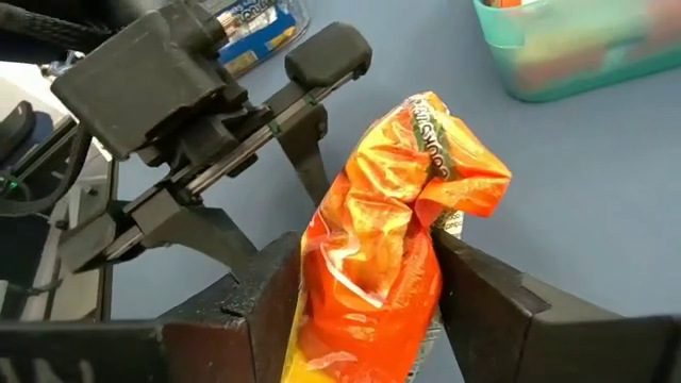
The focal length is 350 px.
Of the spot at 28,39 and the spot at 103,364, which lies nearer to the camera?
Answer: The spot at 103,364
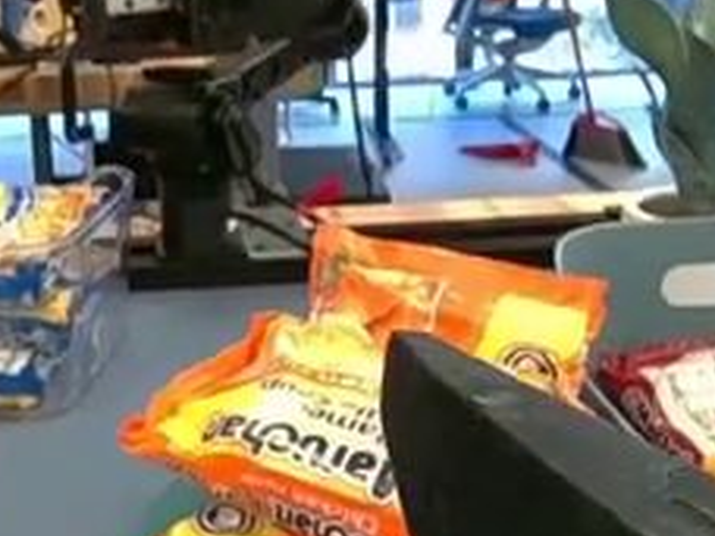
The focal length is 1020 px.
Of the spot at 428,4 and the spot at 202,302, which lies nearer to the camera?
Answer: The spot at 202,302
